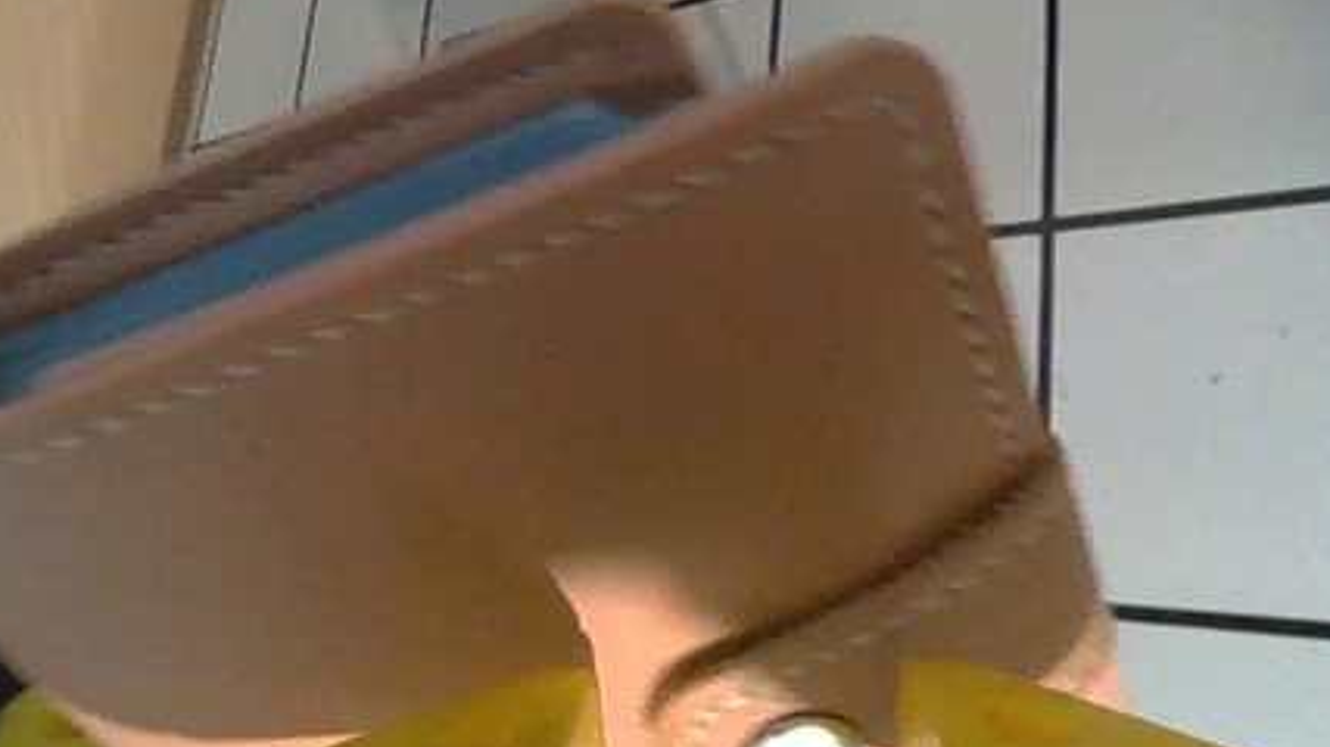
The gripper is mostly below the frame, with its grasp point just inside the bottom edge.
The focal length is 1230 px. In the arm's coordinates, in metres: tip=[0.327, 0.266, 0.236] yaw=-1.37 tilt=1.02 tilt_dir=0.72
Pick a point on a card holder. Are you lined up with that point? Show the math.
Card holder: at (668, 412)
Going straight down, the gripper lands at: (750, 731)
Offset right in the picture ≈ 0.009 m, after correcting for the viewing angle (in raw pixels, the point is left of the landing spot)
Offset up in the picture ≈ 0.020 m
Picture right, in the arm's axes = (cos(yaw), sin(yaw)) = (cos(-1.37), sin(-1.37)) = (0.199, -0.980)
Picture up, in the arm's axes = (-sin(yaw), cos(yaw)) = (0.980, 0.199)
Move = offset right × picture right + offset up × picture up = 0.009 × (0.199, -0.980) + 0.020 × (0.980, 0.199) = (0.021, -0.005) m
Goal = tip + move = (0.327, 0.266) + (0.021, -0.005) = (0.348, 0.261) m
Distance to move = √(0.021² + (-0.005)²) = 0.022 m
Lined up (within 0.02 m)? 0.022 ≥ 0.02, so no
